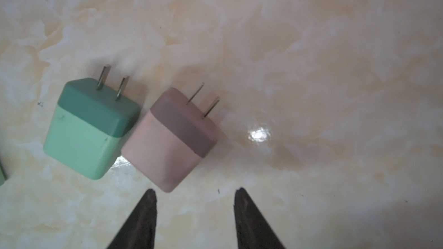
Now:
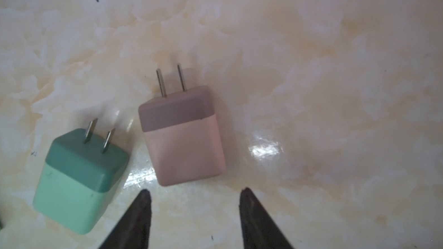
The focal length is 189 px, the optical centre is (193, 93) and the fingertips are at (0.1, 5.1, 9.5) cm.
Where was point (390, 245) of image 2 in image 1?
[384, 200]
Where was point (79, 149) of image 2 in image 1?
[93, 94]
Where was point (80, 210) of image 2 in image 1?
[93, 154]
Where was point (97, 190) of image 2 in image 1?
[111, 134]
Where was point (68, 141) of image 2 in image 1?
[81, 86]
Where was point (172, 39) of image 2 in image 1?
out of view
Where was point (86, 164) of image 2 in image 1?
[101, 107]
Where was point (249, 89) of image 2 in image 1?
[266, 45]
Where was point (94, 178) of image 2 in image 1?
[109, 122]
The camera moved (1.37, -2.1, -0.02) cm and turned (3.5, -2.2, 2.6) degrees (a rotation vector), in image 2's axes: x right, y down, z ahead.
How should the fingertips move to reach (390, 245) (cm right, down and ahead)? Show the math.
Match in image 1: (384, 200)
Lens distortion: small
With the camera's turn undone = (384, 200) rotated by (-3.5, 2.2, -2.6) degrees = (412, 211)
Disparity in y = 211 − 245 = -34 px
Pixels from centre = 211 − 93 = 118 px
Depth = (focal length × move down − pixels from centre × move ahead) ÷ disparity = (189 × (-2.1) − 118 × (-0.02)) ÷ (-34) = (-396.9 − (-2.36)) ÷ (-34) = -394.54 ÷ (-34) = 11.6 cm
Right of the camera ≈ 12.2 cm
Down from the camera ≈ 8.8 cm
Offset = (right, down, depth) − fingertips = (12.2, 8.8, 11.6) − (0.1, 5.1, 9.5) = (12.1, 3.7, 2.1) cm
Between the fingers? no
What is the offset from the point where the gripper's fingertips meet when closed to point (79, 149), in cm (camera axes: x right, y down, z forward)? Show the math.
Match in image 1: (93, 94)
Lens distortion: small, but non-square pixels can throw off triangulation
Depth by eye ≈ 11.1 cm
Right of the camera ≈ -6.7 cm
Down from the camera ≈ 3.1 cm
Offset = (right, down, depth) − fingertips = (-6.7, 3.1, 11.1) − (0.1, 5.1, 9.5) = (-6.8, -2.0, 1.6) cm
Between the fingers? no
